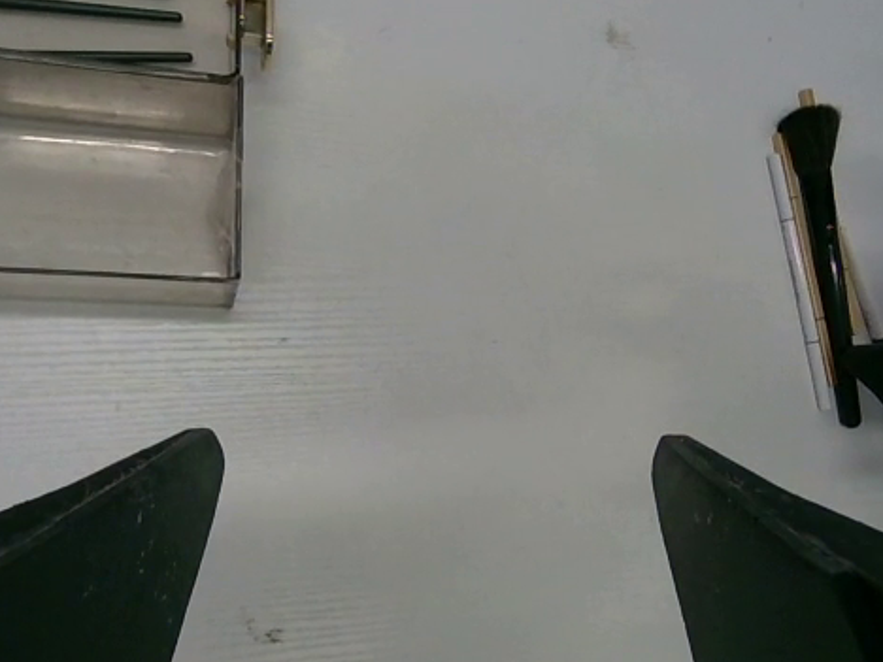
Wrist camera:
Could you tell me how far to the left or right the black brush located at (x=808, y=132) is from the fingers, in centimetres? right: 20.6
